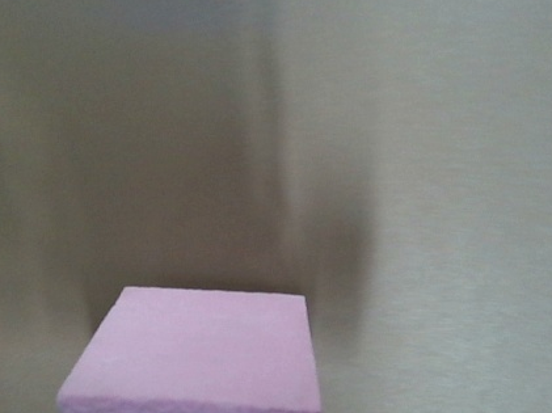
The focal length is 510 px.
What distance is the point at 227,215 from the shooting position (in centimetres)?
16.5

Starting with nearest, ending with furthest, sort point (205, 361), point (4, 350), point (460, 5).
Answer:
point (205, 361) → point (460, 5) → point (4, 350)

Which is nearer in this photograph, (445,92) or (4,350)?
(445,92)

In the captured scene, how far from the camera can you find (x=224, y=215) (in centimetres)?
16.5

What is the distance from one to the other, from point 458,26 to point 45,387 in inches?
7.27

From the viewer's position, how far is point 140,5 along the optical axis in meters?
0.16

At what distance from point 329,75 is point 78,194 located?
9.0 cm

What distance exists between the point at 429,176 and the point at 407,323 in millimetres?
47

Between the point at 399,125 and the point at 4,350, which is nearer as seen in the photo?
the point at 399,125

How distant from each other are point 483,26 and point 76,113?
0.12 m

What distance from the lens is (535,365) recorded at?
0.17 m

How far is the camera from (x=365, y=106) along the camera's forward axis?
0.16 meters

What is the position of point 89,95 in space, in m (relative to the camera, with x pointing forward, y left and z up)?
(0.163, 0.060, 0.036)

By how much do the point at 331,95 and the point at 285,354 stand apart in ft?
0.26

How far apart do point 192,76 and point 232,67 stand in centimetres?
1.3

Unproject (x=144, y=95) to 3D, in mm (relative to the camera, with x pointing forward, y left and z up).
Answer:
(161, 42, 35)

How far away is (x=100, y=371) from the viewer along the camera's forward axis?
0.11 meters

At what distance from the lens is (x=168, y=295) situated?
152 mm

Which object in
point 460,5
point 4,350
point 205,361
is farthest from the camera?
point 4,350

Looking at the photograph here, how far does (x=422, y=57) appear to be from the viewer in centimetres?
15.3

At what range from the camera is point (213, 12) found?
15.6cm

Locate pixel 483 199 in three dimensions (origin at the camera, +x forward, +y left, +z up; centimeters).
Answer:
(15.8, -6.2, 0.2)
